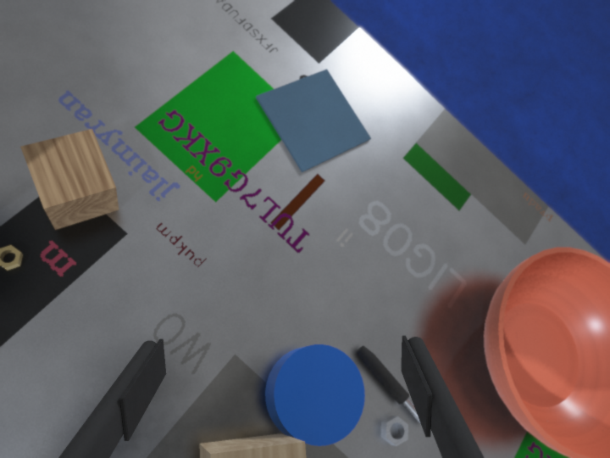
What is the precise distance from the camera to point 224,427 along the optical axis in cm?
23.9

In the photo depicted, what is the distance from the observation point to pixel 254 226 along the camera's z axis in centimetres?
27.5

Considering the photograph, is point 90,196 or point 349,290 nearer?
point 90,196

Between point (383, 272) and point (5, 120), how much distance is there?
0.221m

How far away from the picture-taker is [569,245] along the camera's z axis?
13.47 inches

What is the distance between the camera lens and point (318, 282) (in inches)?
10.88

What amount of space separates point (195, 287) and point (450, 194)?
0.581 ft

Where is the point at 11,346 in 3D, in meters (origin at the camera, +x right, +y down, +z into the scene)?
(-0.134, 0.053, 0.221)

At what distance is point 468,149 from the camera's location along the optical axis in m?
0.340

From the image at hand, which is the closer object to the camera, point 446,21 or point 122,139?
point 122,139

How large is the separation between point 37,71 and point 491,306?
280mm

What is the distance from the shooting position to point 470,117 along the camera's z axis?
4.744ft

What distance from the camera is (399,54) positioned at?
1433 mm

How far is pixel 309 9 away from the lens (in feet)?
1.095

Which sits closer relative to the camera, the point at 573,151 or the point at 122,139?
the point at 122,139

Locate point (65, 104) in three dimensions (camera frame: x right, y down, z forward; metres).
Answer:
(-0.129, -0.067, 0.262)

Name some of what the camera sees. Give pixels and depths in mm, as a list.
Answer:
- bowl (555, 349): 307 mm
- nut (401, 433): 261 mm
- tile (313, 119): 306 mm
- plug (386, 379): 264 mm
- cap (315, 394): 238 mm
- block (71, 178): 221 mm

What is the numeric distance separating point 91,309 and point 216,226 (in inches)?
2.98
